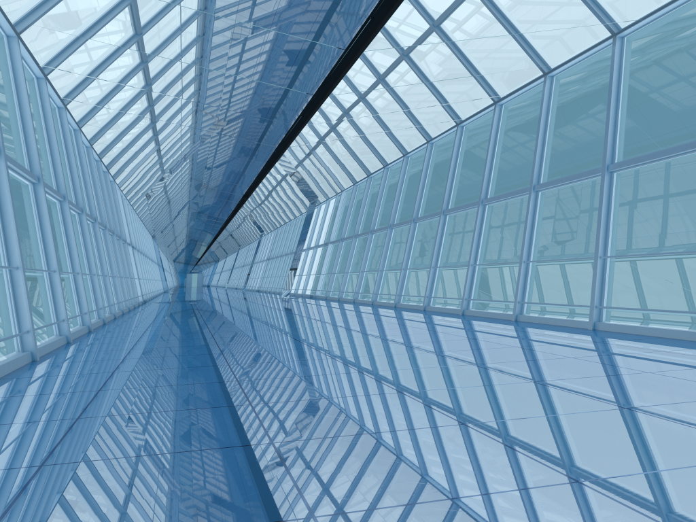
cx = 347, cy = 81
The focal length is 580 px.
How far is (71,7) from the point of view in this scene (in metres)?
7.69

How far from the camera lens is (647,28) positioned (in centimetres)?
5183

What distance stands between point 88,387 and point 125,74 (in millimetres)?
6327

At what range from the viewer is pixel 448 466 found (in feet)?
7.75

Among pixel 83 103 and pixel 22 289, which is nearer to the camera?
pixel 22 289

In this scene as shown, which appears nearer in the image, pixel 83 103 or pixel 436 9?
pixel 436 9

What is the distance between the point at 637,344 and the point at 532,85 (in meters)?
6.49

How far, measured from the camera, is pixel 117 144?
15.5 metres

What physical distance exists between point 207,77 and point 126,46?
4.40 feet

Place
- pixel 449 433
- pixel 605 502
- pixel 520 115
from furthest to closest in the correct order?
pixel 520 115
pixel 449 433
pixel 605 502

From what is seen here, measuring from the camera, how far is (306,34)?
23.7 ft

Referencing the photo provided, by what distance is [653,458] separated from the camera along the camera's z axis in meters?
2.40

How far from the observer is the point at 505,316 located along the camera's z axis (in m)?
9.99

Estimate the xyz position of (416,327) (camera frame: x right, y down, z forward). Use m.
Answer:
(1.06, 3.80, 8.89)

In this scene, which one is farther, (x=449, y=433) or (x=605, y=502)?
(x=449, y=433)

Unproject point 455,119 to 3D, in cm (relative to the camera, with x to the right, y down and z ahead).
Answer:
(264, 95, 1422)

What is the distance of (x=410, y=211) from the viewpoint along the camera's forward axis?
34.7m

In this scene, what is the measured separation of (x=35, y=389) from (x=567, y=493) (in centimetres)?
401

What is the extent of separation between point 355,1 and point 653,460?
4.76m

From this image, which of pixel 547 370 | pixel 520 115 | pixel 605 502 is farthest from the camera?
pixel 520 115

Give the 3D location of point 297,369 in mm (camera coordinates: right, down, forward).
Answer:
(-442, 2511, 5023)

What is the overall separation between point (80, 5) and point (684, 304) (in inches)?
1928

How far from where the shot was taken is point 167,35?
802 cm
